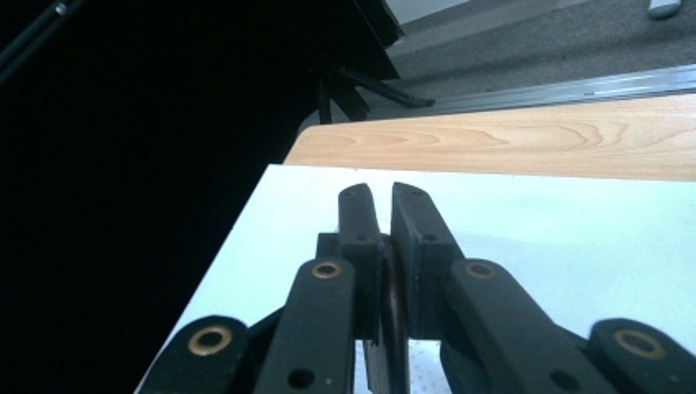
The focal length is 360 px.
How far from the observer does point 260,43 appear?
130.4cm

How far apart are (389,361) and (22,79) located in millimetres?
1122

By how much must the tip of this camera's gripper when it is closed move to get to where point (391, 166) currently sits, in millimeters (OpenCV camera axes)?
(49, -48, 345)

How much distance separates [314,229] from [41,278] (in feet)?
2.784

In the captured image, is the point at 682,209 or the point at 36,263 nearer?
the point at 682,209

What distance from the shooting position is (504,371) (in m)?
0.049

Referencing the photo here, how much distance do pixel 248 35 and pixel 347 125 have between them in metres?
0.910

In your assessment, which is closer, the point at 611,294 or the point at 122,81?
the point at 611,294

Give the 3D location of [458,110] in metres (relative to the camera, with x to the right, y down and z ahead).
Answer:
(0.398, -0.308, 1.260)

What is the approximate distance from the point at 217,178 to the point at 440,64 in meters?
0.987

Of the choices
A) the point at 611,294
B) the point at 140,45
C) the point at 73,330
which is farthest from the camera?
the point at 140,45

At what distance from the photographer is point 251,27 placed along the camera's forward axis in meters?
1.274

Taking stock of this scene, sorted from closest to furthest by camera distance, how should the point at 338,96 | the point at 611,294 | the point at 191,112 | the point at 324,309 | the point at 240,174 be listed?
the point at 324,309 < the point at 611,294 < the point at 191,112 < the point at 240,174 < the point at 338,96

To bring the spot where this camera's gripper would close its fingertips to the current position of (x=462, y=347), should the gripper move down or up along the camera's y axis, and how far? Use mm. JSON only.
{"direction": "down", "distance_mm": 20}

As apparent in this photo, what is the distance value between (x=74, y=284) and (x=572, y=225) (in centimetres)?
112.7

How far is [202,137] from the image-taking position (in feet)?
3.837

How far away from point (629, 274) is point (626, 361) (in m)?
0.241

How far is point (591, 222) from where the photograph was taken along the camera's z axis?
0.880 ft

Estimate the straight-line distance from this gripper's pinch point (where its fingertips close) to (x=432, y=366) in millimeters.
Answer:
216

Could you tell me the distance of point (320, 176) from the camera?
1.656ft

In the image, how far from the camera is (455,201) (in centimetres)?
35.0

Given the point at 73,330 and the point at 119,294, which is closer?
the point at 73,330

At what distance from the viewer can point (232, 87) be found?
4.058ft

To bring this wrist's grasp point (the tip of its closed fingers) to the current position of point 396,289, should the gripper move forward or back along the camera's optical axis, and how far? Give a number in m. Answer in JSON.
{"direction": "back", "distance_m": 0.026}

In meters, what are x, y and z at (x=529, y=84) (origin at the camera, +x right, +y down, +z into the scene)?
(0.592, -0.367, 1.147)

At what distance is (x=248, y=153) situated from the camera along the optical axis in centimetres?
130.9

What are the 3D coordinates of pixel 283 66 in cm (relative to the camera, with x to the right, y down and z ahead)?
(-24.8, -51.5, 139.4)
